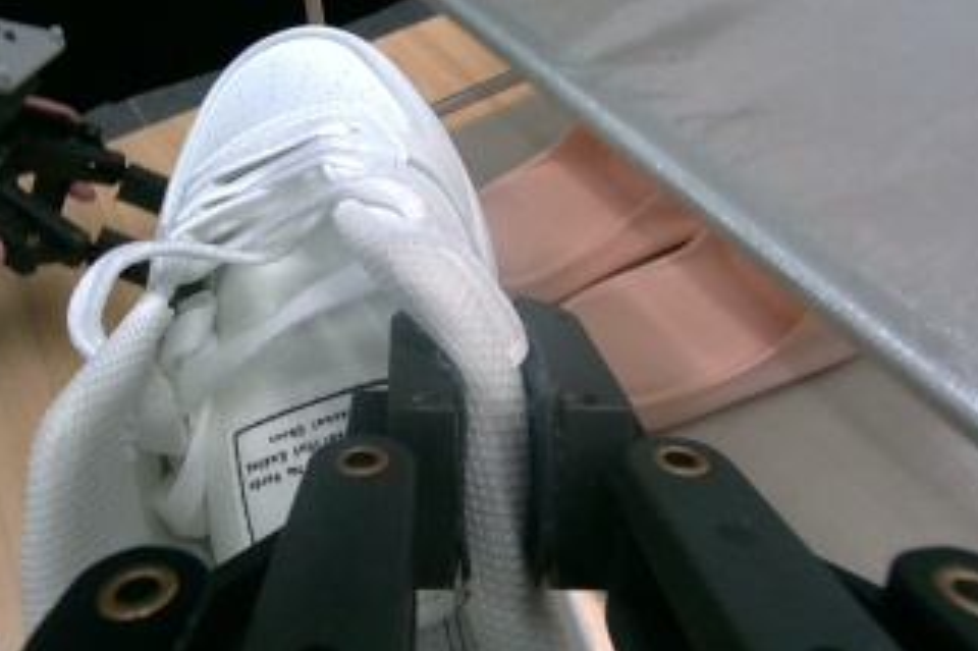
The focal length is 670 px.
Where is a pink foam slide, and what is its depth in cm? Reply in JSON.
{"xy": [707, 337], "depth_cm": 36.0}
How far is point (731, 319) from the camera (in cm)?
36.9
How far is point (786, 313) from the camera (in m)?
0.37
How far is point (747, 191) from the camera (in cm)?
20.4
